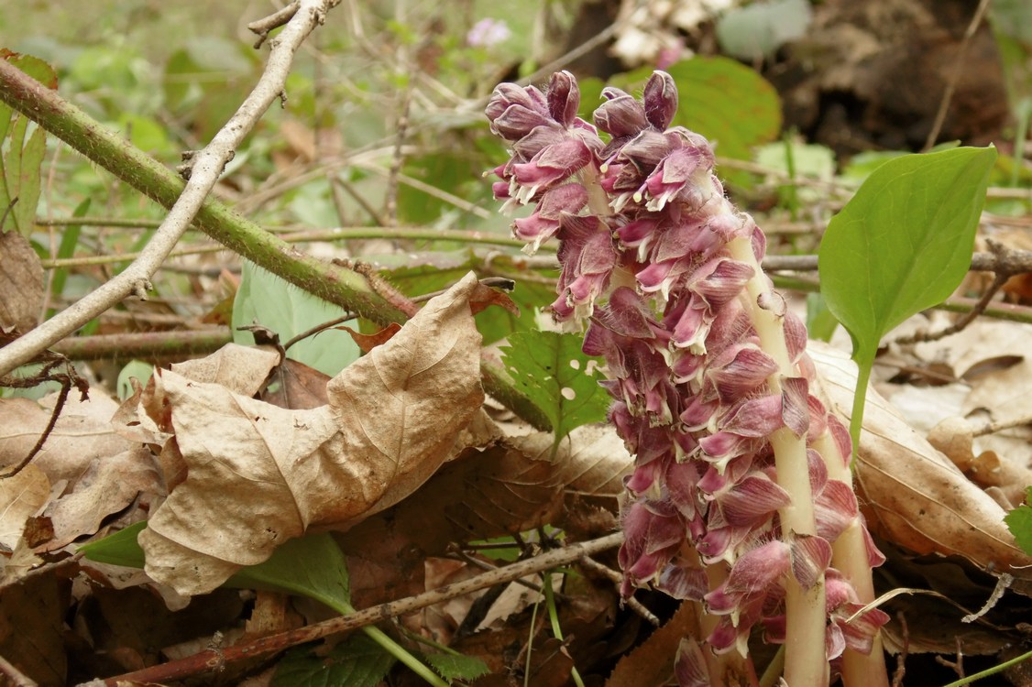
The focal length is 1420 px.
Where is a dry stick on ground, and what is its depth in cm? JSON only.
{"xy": [360, 619], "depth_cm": 29.0}
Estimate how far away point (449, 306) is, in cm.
28.6
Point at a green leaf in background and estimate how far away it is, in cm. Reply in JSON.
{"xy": [901, 246], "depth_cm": 28.2}
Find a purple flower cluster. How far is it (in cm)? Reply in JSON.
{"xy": [685, 353], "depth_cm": 24.5}
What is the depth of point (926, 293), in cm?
28.7
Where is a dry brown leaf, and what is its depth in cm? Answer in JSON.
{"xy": [312, 450], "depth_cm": 27.9}
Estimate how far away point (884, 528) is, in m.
0.32
